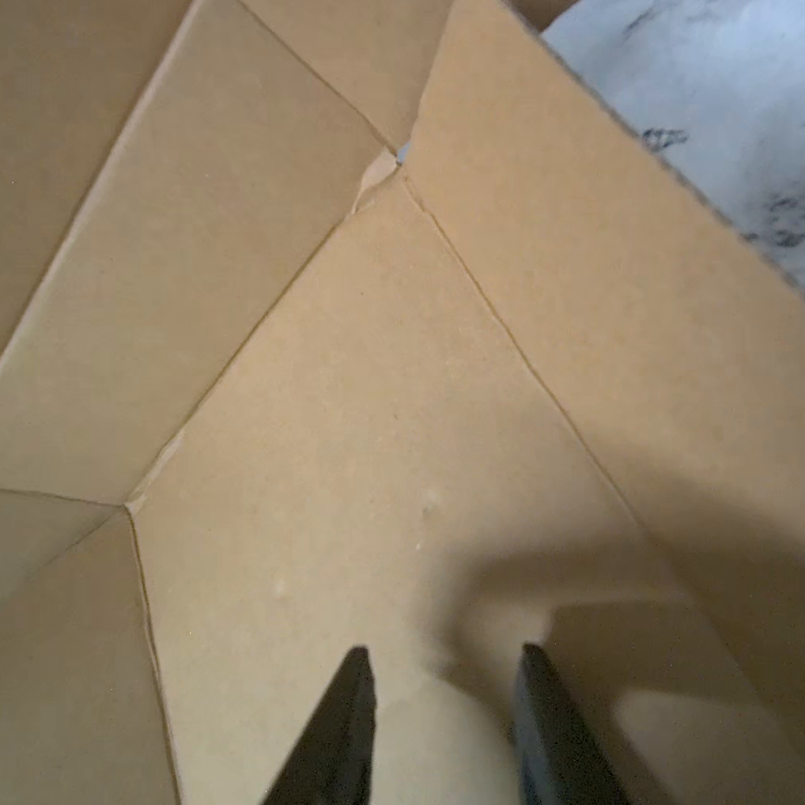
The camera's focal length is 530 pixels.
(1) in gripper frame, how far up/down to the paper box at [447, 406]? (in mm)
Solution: up: 30 millimetres
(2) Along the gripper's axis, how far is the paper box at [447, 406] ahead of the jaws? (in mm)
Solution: 39 millimetres
